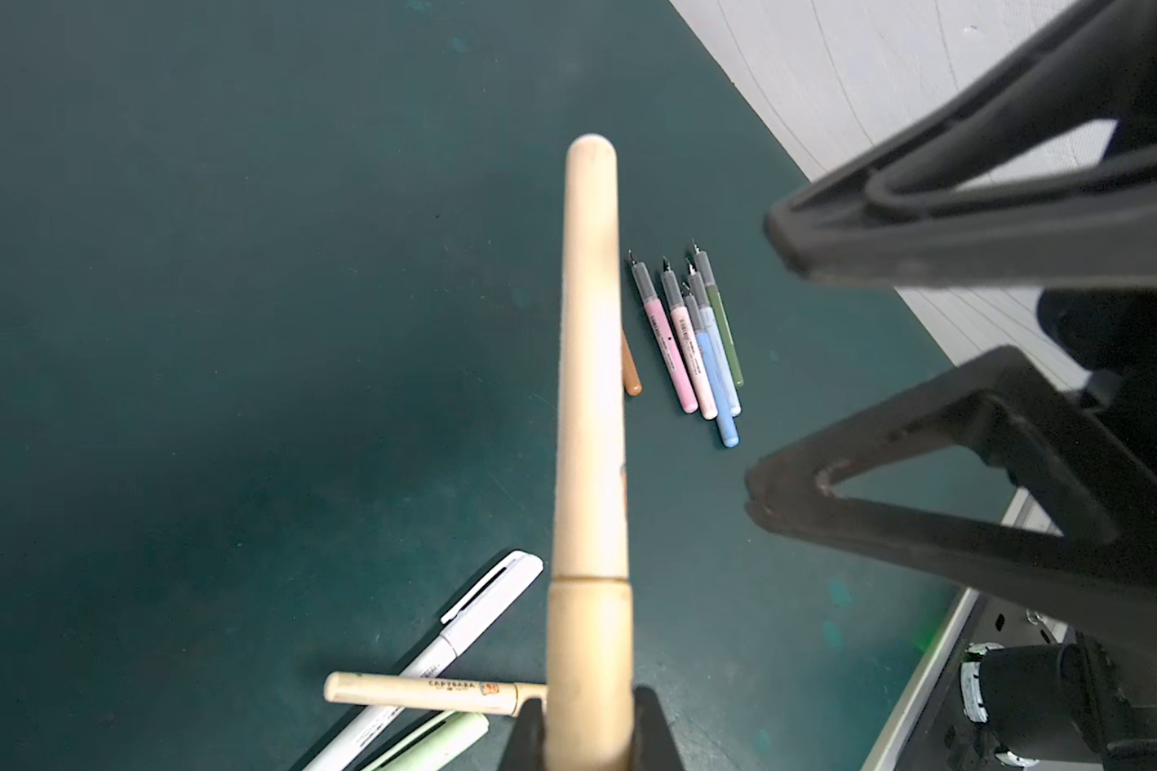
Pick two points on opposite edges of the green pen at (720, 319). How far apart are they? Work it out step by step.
Physical size: about 11.6 cm
Edge pixels: (695, 242), (742, 384)
Size in the image = sqrt((742 - 695)^2 + (384 - 242)^2) = 150 px
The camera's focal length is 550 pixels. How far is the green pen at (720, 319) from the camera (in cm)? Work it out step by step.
Depth = focal length * physical size / size in the image = 550 * 11.6 / 150 = 42.5 cm
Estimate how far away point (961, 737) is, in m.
0.350
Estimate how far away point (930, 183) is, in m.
0.084
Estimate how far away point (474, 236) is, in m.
0.362
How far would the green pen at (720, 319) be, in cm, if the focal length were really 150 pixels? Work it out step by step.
Depth = focal length * physical size / size in the image = 150 * 11.6 / 150 = 11.6 cm
